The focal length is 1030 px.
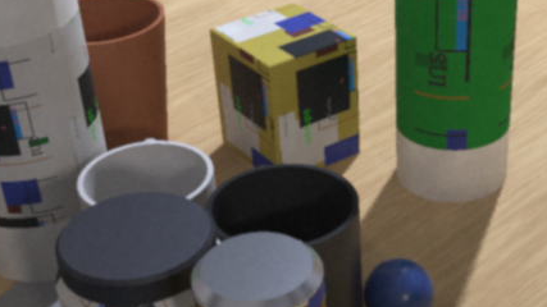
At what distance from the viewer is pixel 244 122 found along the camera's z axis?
2.356 feet

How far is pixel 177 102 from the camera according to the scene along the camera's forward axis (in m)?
0.821

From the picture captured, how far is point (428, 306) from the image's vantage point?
0.554 m

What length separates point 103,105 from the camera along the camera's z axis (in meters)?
0.679

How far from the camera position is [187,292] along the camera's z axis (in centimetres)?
45.7

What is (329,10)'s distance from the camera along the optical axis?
95.5cm

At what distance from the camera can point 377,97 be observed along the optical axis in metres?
0.805

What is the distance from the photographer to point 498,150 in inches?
26.19
